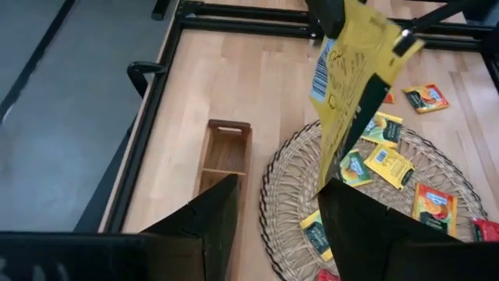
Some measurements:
Prompt: The yellow tea bag at (351, 78) relative to the end effector axis, up/down, as seen from the wrist camera? Measure in cm. Leave out the unit. Count down as positive.
Response: -5

Prompt: Does the end effector need a leftward or rightward shift to align with the yellow tea bag at (351, 78)?
Response: right

